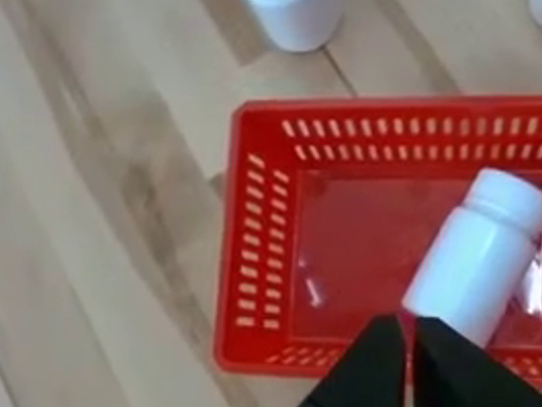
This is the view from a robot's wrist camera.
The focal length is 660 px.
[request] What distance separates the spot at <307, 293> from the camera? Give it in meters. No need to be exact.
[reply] Somewhere near 0.32m.
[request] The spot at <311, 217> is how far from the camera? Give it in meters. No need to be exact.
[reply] The spot at <311, 217> sits about 0.33m away.
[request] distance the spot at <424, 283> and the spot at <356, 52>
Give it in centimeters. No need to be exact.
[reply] Roughly 13cm.
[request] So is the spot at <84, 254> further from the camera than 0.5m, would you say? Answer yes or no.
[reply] no
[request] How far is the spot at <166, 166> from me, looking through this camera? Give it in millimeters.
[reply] Its depth is about 355mm.
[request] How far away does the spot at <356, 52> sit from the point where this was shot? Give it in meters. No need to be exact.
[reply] I'd say 0.34m.
